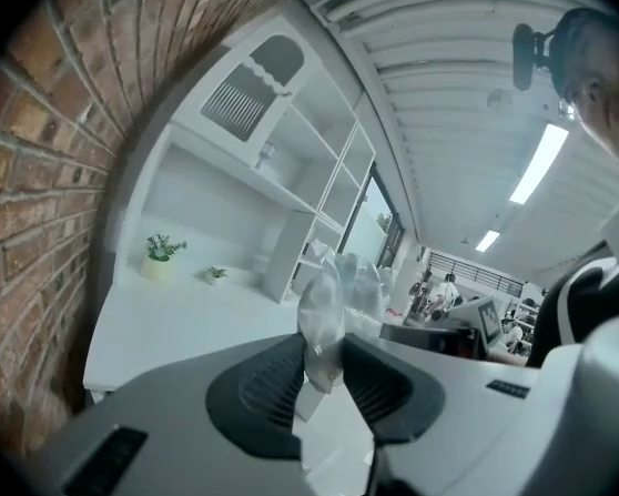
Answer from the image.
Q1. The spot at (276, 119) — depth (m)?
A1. 0.540m.

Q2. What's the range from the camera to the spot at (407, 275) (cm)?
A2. 348.5cm.

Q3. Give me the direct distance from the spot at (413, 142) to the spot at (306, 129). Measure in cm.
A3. 197.1cm.

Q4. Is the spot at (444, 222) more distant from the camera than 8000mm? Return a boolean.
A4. False

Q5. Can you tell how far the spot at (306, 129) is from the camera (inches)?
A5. 26.9in.

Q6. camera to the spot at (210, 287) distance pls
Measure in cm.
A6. 68.6cm.

